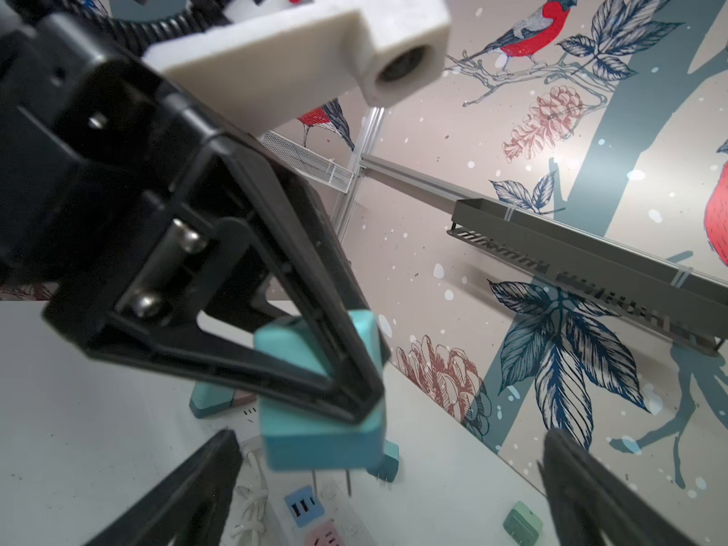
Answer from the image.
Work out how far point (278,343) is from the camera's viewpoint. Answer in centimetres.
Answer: 10.0cm
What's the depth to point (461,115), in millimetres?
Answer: 725mm
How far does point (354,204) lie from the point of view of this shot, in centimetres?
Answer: 93.0cm
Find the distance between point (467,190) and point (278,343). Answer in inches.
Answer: 25.4in
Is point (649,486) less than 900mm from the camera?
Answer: yes
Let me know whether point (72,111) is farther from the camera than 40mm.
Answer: yes
